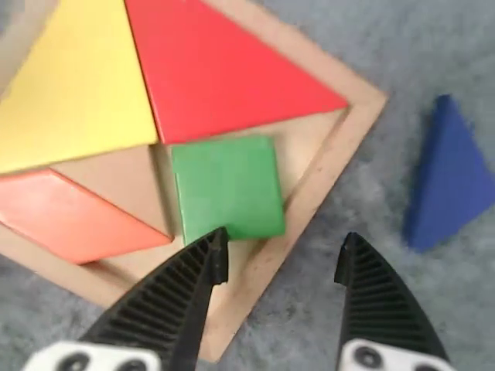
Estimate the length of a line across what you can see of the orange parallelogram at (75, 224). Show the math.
Actual span ≈ 2.7 cm
Edges: (57, 256), (94, 192)
Span in the image = √((94 - 57)² + (256 - 192)²) = 74 px
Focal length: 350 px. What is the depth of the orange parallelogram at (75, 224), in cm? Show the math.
Depth = focal length · actual span / span in the image = 350 · 2.7 / 74 = 12.8 cm
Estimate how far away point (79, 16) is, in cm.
11.8
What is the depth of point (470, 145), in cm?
13.9
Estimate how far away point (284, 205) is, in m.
0.14
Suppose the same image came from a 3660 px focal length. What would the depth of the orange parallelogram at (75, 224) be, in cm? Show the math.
Depth = focal length · actual span / span in the image = 3660 · 2.7 / 74 = 133.5 cm
